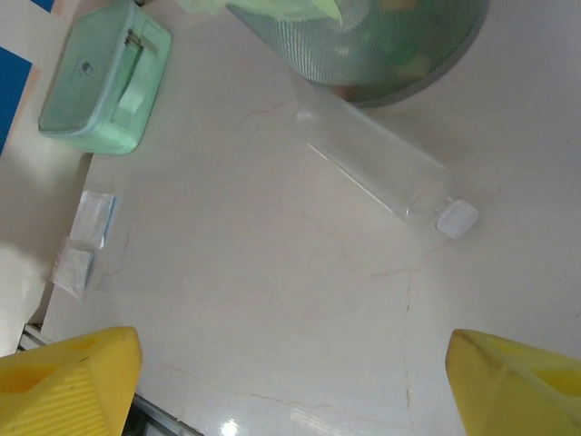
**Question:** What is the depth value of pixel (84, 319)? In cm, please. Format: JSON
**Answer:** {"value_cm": 60.1}

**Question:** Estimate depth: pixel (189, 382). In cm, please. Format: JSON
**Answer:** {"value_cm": 44.3}

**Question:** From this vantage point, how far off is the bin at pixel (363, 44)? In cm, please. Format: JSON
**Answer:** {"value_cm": 29.2}

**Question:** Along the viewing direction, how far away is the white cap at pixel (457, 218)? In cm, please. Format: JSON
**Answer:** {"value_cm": 28.3}

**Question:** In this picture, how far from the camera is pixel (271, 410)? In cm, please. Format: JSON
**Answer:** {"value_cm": 37.3}

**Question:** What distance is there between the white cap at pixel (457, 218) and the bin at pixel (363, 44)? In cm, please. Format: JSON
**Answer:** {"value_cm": 16.0}

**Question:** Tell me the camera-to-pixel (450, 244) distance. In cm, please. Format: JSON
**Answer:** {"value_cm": 31.7}

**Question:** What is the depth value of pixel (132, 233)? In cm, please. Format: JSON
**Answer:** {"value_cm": 58.4}

